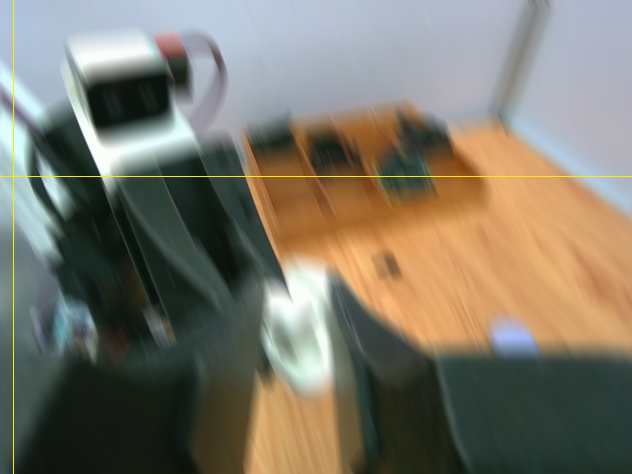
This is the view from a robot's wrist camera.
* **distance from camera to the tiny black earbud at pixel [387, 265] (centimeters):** 53.2
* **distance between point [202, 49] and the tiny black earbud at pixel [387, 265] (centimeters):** 43.2
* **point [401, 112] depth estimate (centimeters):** 77.4
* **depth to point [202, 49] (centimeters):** 59.3
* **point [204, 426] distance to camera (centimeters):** 6.7
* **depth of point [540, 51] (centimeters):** 72.3
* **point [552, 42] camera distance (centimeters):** 69.3
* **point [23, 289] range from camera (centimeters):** 51.4
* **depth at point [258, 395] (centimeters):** 40.8
